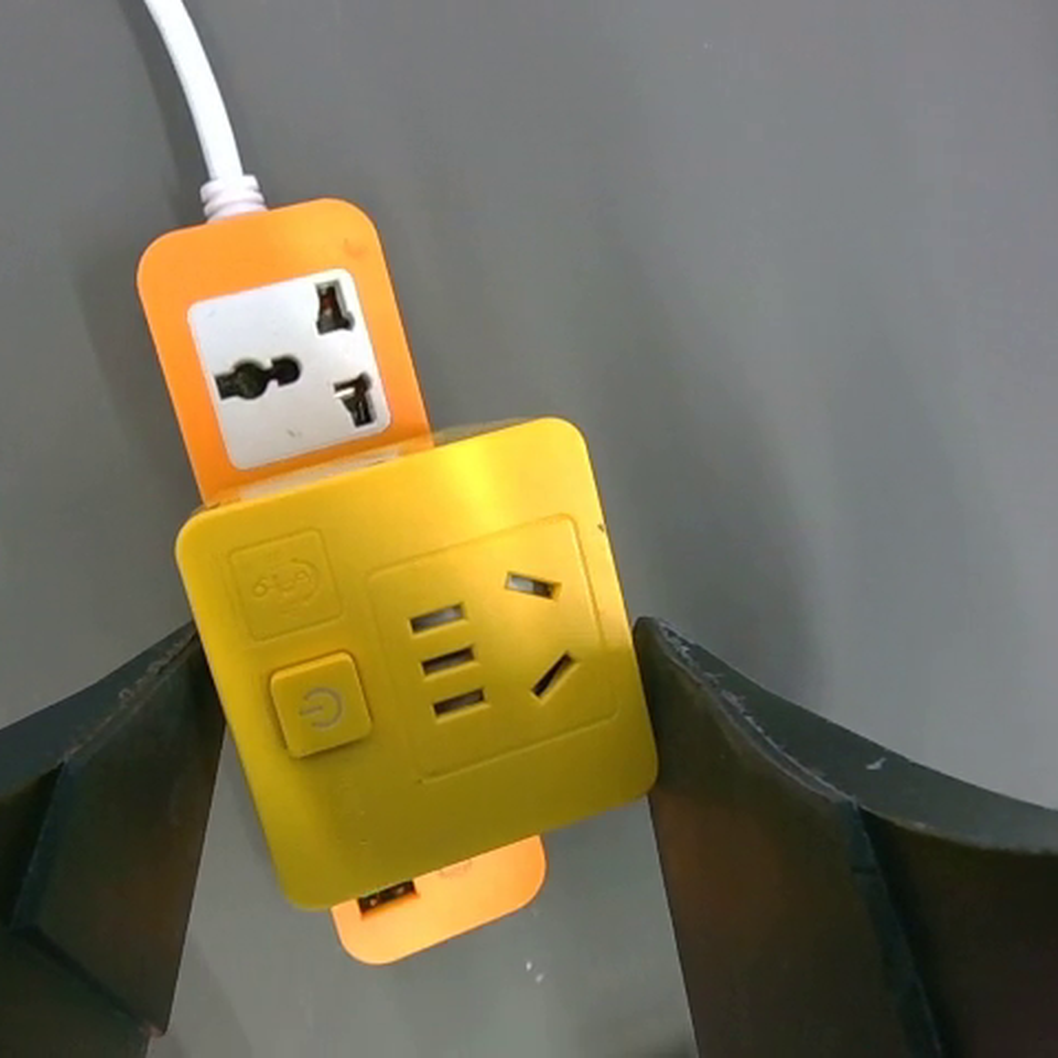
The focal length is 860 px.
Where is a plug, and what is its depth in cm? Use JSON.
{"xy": [408, 611], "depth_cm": 11.6}
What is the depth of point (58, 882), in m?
0.082
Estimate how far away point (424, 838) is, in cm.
12.2
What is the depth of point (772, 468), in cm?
25.8
